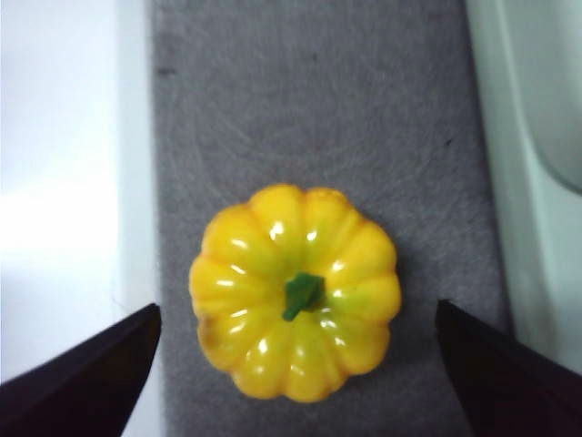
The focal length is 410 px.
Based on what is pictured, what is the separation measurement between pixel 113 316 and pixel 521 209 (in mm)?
173

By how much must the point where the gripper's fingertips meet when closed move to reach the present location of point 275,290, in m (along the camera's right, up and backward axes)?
(-0.008, 0.005, -0.015)

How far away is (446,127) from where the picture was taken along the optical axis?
0.199 meters

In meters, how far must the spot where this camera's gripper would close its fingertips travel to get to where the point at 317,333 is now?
0.017

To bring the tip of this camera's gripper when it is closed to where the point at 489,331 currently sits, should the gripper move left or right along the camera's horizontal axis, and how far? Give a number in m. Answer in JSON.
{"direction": "right", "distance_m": 0.045}

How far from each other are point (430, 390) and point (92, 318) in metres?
0.154

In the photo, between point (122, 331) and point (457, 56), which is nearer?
point (122, 331)

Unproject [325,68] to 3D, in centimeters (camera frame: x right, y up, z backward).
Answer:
(1.3, 7.3, -20.1)

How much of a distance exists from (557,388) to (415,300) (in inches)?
4.47

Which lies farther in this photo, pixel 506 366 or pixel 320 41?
pixel 320 41

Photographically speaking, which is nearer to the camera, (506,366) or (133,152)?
(506,366)

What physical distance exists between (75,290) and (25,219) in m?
0.041

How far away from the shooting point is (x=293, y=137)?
0.196m

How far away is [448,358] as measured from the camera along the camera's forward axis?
112 mm

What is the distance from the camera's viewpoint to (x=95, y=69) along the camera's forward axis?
0.200 meters

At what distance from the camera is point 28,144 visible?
0.195 meters

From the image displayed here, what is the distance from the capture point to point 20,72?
200mm

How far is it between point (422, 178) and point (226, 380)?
12.9cm

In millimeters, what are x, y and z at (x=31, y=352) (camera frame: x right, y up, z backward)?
(-118, -60, -182)

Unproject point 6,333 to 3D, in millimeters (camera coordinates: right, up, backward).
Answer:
(-130, -52, -183)

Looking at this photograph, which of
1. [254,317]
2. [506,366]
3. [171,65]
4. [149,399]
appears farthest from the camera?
[171,65]

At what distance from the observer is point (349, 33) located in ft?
0.669

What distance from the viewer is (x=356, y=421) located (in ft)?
0.592

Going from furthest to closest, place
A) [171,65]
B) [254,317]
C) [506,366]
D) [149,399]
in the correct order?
[171,65] > [149,399] > [254,317] > [506,366]

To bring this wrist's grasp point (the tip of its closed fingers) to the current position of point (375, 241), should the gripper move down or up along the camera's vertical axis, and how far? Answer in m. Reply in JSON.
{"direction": "up", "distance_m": 0.021}

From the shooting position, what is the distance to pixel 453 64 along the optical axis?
203mm

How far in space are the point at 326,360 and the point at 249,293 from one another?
34 millimetres
